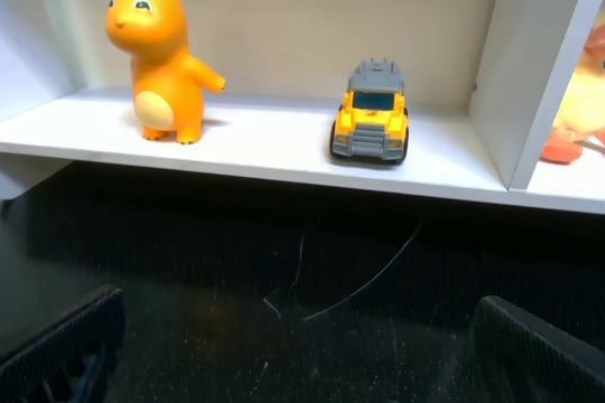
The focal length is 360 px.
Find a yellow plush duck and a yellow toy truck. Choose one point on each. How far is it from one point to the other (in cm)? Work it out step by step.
Yellow plush duck: pixel (587, 105), depth ≈ 29.6 cm
Yellow toy truck: pixel (371, 132), depth ≈ 28.0 cm
Difference in the image plane ≈ 18.5 cm
Depth difference = 29.6 − 28.0 = 1.6 cm
Distance = √(difference in the image plane² + depth difference²) = √(18.5² + 1.6²) = 18.6 cm
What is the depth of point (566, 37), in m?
0.214
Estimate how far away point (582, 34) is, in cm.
21.0
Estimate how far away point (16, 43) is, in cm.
43.2
